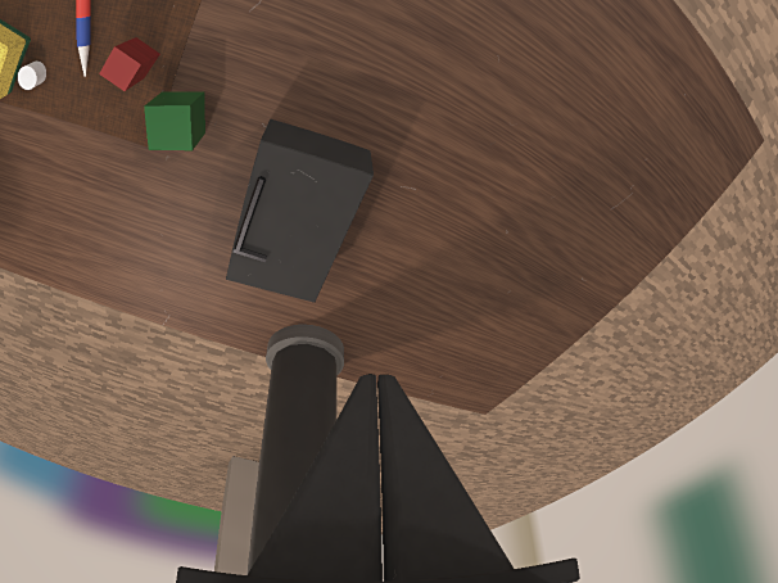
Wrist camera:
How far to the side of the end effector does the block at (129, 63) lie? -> Roughly 15.4cm left.
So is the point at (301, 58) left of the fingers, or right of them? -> My answer: left.
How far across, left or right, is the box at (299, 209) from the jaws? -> 4.3cm left, more or less.
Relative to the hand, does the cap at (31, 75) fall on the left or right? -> Left, I think.
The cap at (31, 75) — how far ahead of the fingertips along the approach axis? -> 21.6cm or so.
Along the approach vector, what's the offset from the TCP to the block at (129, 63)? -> Approximately 19.7cm.
